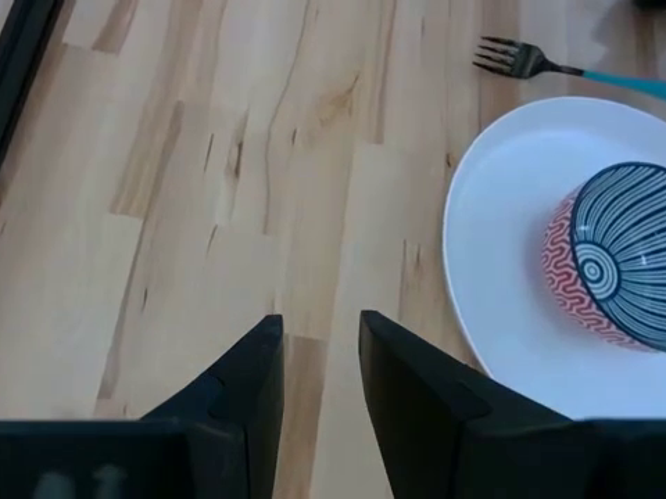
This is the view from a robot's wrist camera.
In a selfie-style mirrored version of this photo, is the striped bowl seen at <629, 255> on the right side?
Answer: No
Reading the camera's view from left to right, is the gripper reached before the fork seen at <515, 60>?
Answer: Yes
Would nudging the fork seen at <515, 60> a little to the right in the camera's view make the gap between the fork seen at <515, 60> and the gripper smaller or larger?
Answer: Larger
